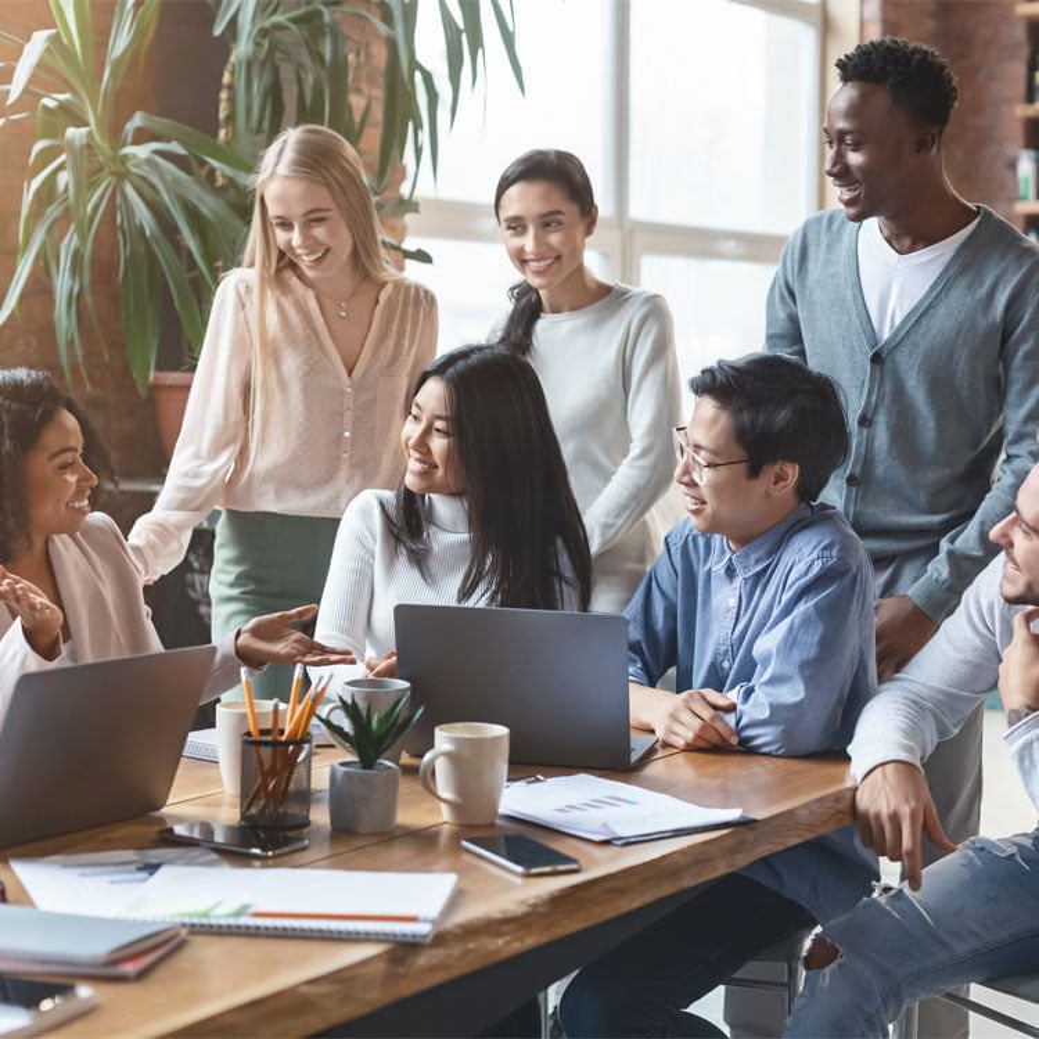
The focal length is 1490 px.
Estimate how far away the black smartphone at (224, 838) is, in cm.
147.1
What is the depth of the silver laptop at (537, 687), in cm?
173.8
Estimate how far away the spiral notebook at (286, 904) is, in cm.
128.2
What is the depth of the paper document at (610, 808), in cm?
158.6
